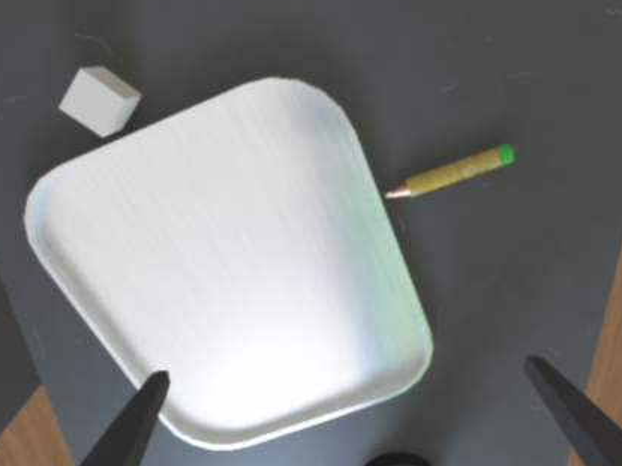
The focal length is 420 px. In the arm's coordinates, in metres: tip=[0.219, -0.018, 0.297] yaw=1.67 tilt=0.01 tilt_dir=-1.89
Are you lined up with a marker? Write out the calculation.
Marker: at (454, 171)
Going straight down, the gripper lands at: (325, 164)
Offset right in the image ~ 0.102 m
Offset up in the image ~ -0.005 m
Image right, in the arm's axes = (cos(yaw), sin(yaw)) = (cos(1.67), sin(1.67)) = (-0.099, 0.995)
Image up, in the arm's axes = (-sin(yaw), cos(yaw)) = (-0.995, -0.099)
Move = offset right * image right + offset up * image up = 0.102 * (-0.099, 0.995) + (-0.005) * (-0.995, -0.099) = (-0.005, 0.102) m
Goal = tip + move = (0.219, -0.018) + (-0.005, 0.102) = (0.214, 0.084) m
Distance to move = sqrt((-0.005)**2 + 0.102**2) = 0.102 m
Lined up (within 0.02 m)? 0.102 >= 0.02, so no
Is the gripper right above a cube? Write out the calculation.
Cube: at (99, 101)
Going straight down, the gripper lands at: (325, 164)
Offset right in the image ~ -0.152 m
Offset up in the image ~ 0.054 m
Image right, in the arm's axes = (cos(yaw), sin(yaw)) = (cos(1.67), sin(1.67)) = (-0.099, 0.995)
Image up, in the arm's axes = (-sin(yaw), cos(yaw)) = (-0.995, -0.099)
Move = offset right * image right + offset up * image up = -0.152 * (-0.099, 0.995) + 0.054 * (-0.995, -0.099) = (-0.039, -0.157) m
Goal = tip + move = (0.219, -0.018) + (-0.039, -0.157) = (0.180, -0.175) m
Distance to move = sqrt((-0.039)**2 + (-0.157)**2) = 0.162 m
Lined up (within 0.02 m)? 0.162 >= 0.02, so no
